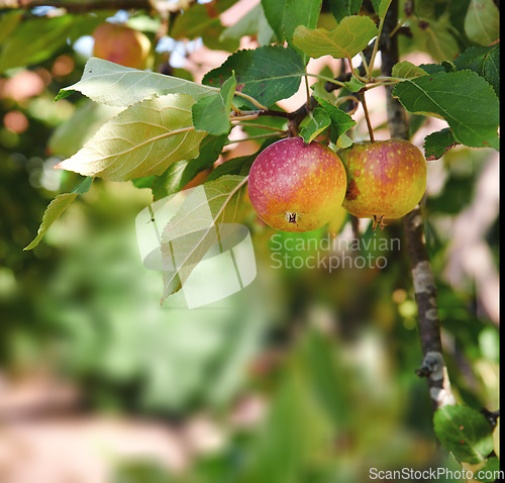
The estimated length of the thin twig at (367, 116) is 0.031m.
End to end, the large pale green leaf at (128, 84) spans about 0.086m.
